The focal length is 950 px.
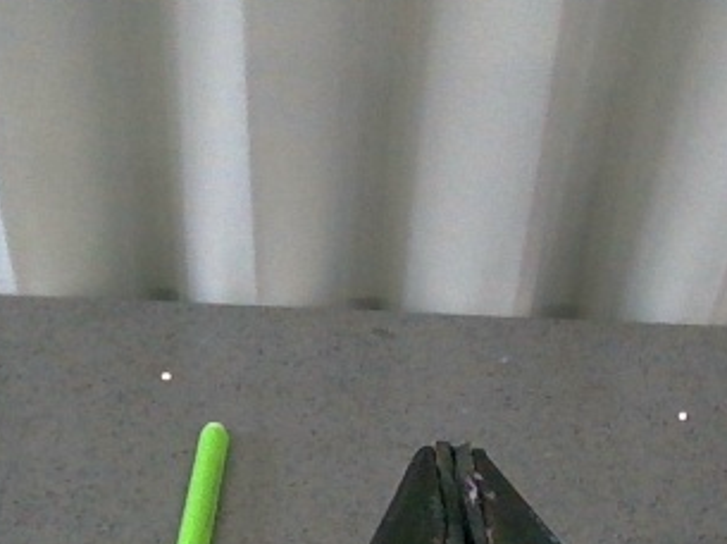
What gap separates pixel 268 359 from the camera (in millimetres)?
588

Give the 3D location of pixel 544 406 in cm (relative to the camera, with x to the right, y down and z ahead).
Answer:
(10.7, 8.0, 56.5)

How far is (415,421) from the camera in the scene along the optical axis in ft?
1.79

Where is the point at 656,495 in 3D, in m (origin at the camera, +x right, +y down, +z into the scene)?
(0.156, 0.119, 0.506)

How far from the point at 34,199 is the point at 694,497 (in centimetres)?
42.9

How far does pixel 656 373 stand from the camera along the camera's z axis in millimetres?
602

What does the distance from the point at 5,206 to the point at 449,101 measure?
0.28 meters

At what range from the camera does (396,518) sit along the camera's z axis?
0.275ft

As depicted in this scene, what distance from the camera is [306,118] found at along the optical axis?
57.7cm

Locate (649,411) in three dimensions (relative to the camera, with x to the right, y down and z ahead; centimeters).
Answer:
(17.0, 8.3, 56.8)

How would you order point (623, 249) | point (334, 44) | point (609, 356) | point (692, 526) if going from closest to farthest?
point (692, 526) → point (334, 44) → point (609, 356) → point (623, 249)

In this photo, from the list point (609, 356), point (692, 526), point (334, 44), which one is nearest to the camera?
point (692, 526)

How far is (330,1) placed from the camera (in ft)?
1.77

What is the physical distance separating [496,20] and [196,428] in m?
0.28

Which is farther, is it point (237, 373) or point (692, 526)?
point (237, 373)

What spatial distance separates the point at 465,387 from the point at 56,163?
29.0 centimetres

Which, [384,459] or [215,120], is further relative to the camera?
[215,120]

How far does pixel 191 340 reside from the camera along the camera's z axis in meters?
0.60

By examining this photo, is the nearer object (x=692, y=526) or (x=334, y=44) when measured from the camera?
(x=692, y=526)

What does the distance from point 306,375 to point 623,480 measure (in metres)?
0.19

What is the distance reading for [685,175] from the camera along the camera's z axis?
1.982ft

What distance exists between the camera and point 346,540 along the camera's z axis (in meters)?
0.46

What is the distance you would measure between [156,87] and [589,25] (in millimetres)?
268
